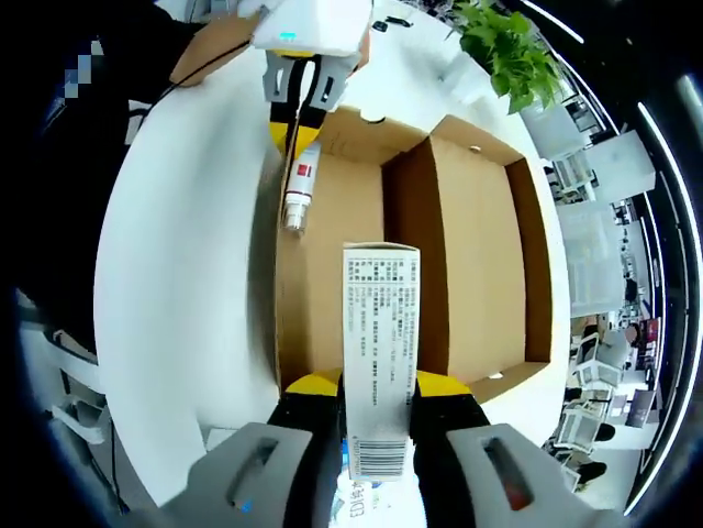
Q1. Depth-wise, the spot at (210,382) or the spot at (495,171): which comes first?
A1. the spot at (210,382)

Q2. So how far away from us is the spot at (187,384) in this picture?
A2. ~172 millimeters

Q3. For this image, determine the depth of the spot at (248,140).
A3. ~242 millimeters

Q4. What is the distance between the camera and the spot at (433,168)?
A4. ~242 millimeters

